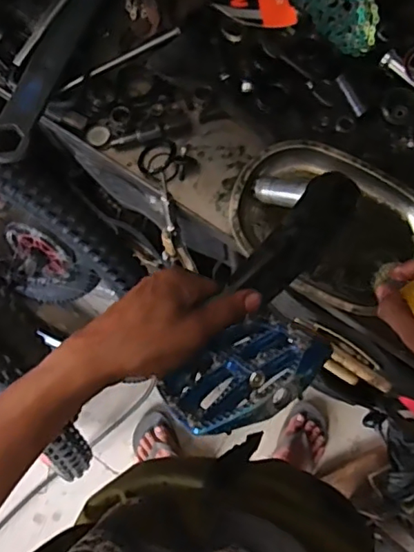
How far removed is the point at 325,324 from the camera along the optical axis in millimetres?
653

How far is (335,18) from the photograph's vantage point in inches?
24.29

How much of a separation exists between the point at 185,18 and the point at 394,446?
31.54 inches

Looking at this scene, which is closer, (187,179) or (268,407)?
(268,407)

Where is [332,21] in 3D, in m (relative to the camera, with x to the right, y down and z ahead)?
(0.151, -0.307, 0.619)

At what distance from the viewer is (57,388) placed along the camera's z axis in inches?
14.08

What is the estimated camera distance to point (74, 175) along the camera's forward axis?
91.6 centimetres

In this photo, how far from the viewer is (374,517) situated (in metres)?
1.154

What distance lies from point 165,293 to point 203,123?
30.7 centimetres

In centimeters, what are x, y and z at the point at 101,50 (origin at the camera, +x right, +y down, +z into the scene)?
(-12.6, -27.0, 63.3)

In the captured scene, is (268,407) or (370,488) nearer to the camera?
(268,407)

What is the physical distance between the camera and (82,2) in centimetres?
60.3

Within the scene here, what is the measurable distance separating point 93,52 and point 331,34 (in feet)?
0.940

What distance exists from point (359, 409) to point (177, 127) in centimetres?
99.6

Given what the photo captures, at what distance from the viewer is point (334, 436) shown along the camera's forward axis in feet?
4.438

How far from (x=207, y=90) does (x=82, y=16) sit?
0.166 metres

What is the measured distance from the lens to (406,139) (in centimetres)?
59.7

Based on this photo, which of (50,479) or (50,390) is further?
(50,479)

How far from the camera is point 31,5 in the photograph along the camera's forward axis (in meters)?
0.637

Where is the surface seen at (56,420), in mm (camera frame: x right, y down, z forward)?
(-100, 96, 373)

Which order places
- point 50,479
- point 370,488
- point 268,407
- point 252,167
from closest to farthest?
point 268,407 → point 252,167 → point 370,488 → point 50,479

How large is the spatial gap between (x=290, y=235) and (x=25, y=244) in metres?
0.850

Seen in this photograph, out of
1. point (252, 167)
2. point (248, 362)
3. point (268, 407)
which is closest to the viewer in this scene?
point (268, 407)
